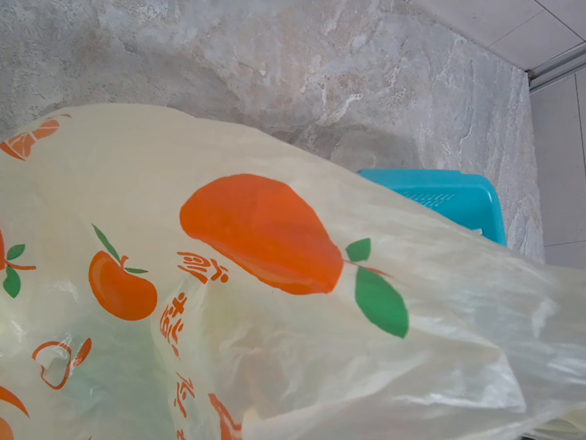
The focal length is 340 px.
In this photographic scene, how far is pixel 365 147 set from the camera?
443mm

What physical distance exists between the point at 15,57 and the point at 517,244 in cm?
71.4

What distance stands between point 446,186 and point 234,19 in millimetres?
261

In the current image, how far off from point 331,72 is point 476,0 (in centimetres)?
29.9

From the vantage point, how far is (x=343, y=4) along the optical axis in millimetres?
465

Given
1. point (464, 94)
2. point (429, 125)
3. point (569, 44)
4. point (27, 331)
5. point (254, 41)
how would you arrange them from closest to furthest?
point (27, 331), point (254, 41), point (429, 125), point (464, 94), point (569, 44)

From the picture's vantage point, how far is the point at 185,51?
0.324 m

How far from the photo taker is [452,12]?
1.953 ft

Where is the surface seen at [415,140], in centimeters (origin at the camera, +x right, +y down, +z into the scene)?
(16.1, -9.7, 50.6)

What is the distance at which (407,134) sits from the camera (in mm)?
497

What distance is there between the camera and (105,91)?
0.274 meters

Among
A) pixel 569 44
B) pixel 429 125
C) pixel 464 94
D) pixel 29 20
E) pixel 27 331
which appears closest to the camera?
pixel 27 331

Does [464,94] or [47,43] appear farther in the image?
[464,94]

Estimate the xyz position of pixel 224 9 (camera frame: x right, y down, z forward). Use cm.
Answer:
(-7.2, -19.3, 35.7)

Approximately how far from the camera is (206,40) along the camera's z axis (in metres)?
0.339

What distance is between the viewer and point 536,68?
28.97 inches

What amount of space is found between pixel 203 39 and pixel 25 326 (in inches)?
10.98

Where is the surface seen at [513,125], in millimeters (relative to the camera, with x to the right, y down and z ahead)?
(381, -149, 685)

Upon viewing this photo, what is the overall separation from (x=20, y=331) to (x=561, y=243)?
2.732ft

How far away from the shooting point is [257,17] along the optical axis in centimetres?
38.0

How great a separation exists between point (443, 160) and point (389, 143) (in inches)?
4.44

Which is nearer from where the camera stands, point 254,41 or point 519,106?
point 254,41
